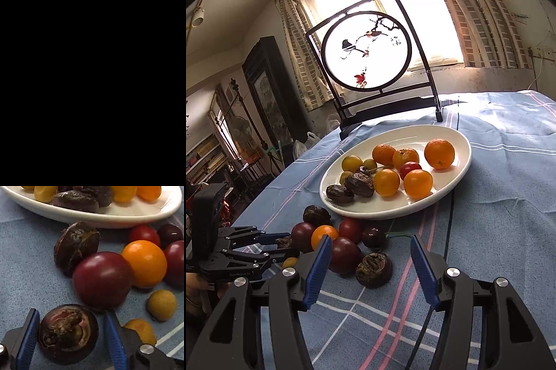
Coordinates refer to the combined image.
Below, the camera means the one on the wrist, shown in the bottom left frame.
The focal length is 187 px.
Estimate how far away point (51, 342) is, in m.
0.10
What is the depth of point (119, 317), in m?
0.13
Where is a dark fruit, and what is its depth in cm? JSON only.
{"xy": [69, 333], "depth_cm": 10.1}
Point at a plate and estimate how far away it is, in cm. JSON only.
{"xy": [170, 211], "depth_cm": 16.9}
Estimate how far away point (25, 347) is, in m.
0.08
